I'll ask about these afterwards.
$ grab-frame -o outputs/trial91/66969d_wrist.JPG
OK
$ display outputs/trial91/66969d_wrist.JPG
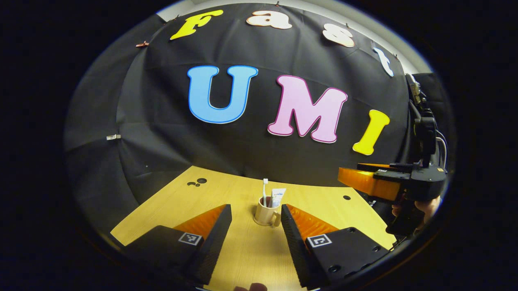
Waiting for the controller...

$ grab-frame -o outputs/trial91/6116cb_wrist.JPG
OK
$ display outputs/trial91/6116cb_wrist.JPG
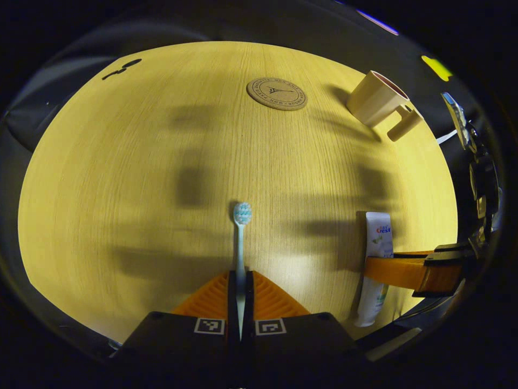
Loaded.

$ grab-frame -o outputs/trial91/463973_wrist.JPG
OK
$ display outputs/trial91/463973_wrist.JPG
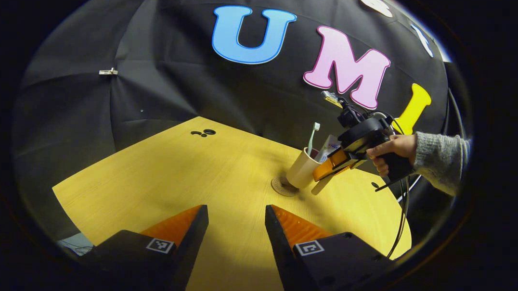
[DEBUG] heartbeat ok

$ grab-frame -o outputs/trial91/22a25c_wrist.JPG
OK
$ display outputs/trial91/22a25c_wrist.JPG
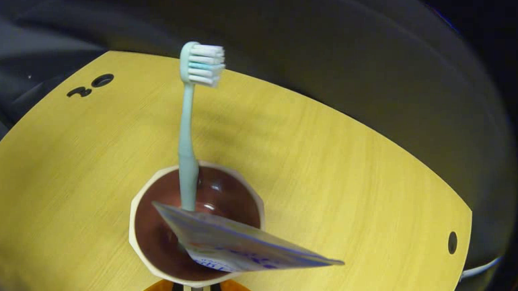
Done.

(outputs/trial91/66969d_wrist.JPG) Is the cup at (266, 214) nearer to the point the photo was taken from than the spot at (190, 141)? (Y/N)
Y.
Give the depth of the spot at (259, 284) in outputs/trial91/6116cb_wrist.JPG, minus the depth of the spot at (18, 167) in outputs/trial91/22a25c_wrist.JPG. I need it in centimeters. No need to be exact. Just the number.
-10
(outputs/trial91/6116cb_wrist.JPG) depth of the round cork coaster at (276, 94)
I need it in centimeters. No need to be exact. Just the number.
22
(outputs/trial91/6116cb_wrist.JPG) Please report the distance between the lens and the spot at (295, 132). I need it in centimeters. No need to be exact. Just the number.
20
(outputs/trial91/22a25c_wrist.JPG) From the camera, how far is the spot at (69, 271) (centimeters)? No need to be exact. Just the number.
14
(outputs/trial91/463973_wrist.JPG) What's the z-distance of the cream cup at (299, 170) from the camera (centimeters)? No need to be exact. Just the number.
39
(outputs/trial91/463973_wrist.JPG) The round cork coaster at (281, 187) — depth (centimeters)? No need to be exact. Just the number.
44
